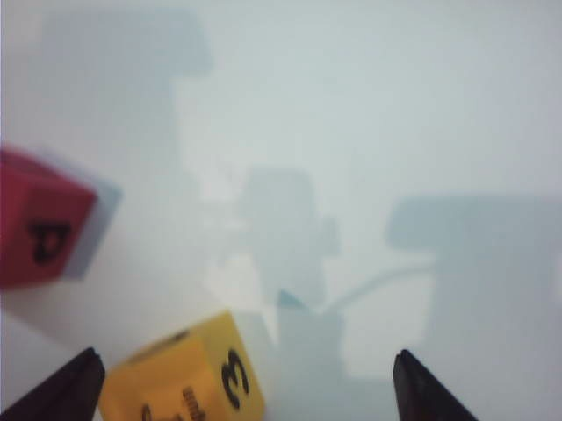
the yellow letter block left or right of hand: Left
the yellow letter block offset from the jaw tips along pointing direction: 3 cm
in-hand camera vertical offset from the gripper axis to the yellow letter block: 5 cm down
